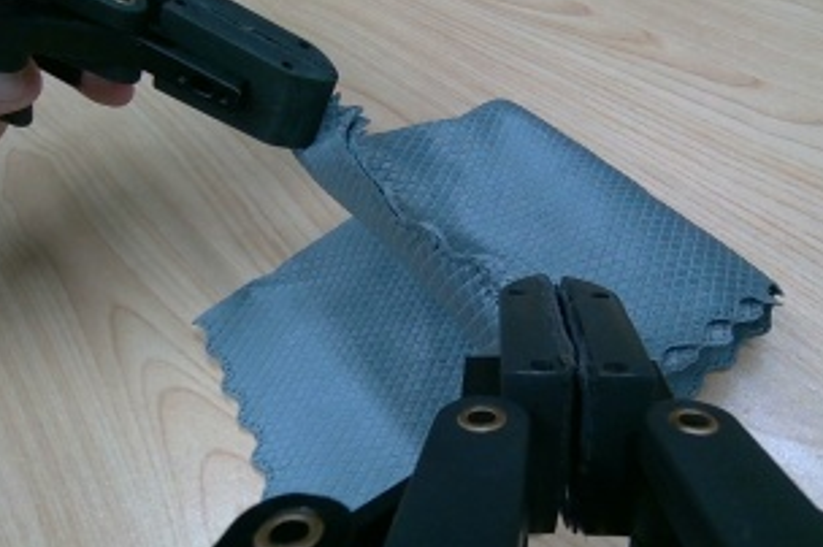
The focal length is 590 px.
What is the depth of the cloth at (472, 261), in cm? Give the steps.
True size ≈ 14.4 cm
Opposite edges: (210, 349), (657, 200)
Size in pixels = sqrt((657 - 210)^2 + (349 - 200)^2) = 471 px
Distance from the camera = focal length * true size / size in pixels = 590 * 14.4 / 471 = 18.0 cm
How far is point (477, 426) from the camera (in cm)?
6.9
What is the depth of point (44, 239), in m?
0.230
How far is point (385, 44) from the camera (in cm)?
26.7
